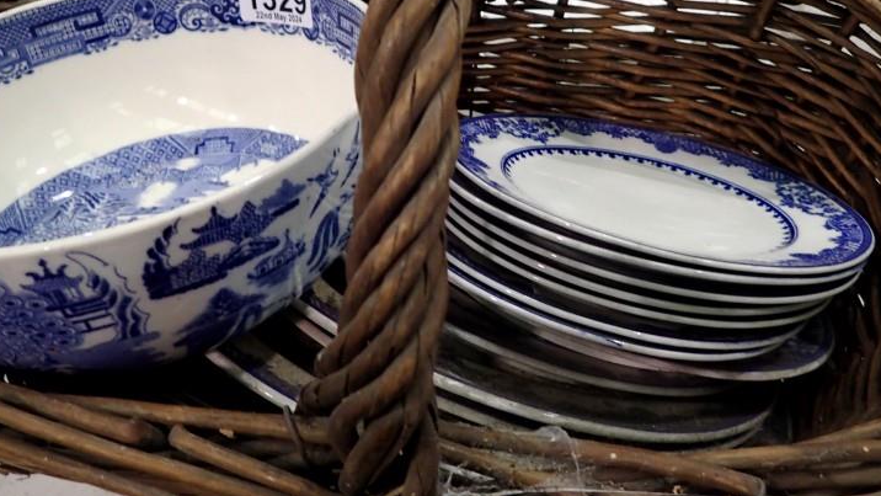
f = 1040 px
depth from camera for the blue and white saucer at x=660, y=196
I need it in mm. 448
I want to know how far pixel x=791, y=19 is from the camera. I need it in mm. 436
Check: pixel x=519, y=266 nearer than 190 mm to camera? no
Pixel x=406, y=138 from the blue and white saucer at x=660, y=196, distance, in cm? 20.7
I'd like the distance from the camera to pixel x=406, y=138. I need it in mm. 270
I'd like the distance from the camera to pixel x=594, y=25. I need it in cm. 45.6
